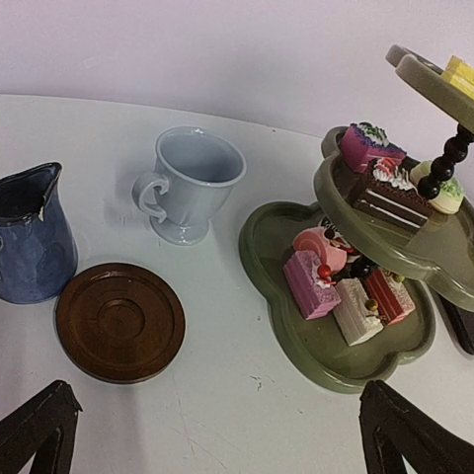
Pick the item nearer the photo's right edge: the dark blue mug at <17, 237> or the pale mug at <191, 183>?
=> the pale mug
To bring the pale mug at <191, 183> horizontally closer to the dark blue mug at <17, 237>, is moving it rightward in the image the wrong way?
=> yes
